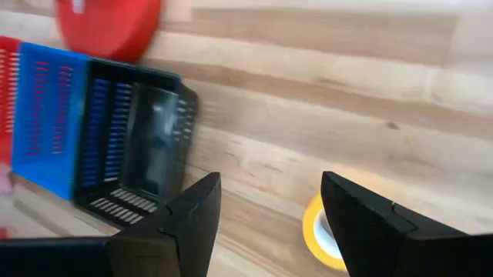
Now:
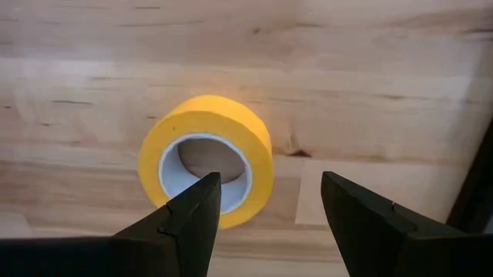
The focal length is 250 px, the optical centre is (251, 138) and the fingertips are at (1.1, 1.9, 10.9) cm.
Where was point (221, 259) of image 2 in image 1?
out of view
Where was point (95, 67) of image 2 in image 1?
[292, 153]
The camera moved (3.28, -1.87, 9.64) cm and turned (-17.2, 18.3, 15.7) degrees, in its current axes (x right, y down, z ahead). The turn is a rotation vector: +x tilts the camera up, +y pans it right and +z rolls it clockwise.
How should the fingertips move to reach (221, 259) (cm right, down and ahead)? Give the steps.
Match in image 1: out of view, so can't triangulate
Depth by eye ≈ 16.4 cm
Right of the camera = (x − centre x) × depth ÷ focal length = (221 − 251) × 16.4 ÷ 250 = -2.0 cm
Down from the camera = (y − centre y) × depth ÷ focal length = (259 − 138) × 16.4 ÷ 250 = 7.9 cm
Offset = (right, down, depth) − fingertips = (-2.0, 7.9, 16.4) − (1.1, 1.9, 10.9) = (-3.1, 6.0, 5.5) cm
Between the fingers? no
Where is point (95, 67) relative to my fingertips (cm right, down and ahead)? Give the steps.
Match in image 1: (292, 153)
Lens distortion: small
Without the rotation = (292, 153) rotated by (17.2, -18.3, -15.7) degrees = (204, 76)
Shift in x = 204 − 95 = 109 px
Pixels from centre = 204 − 251 = -47 px
Depth = (focal length × move right − pixels from centre × move ahead) ÷ shift = (250 × 3.28 − (-47) × 9.64) ÷ 109 = (820 − (-453.08)) ÷ 109 = 1273.08 ÷ 109 = 11.7 cm
Right of the camera = (x − centre x) × depth ÷ focal length = (95 − 251) × 11.7 ÷ 250 = -7.3 cm
Down from the camera = (y − centre y) × depth ÷ focal length = (67 − 138) × 11.7 ÷ 250 = -3.3 cm
Offset = (right, down, depth) − fingertips = (-7.3, -3.3, 11.7) − (1.1, 1.9, 10.9) = (-8.4, -5.2, 0.8) cm
Between the fingers? no
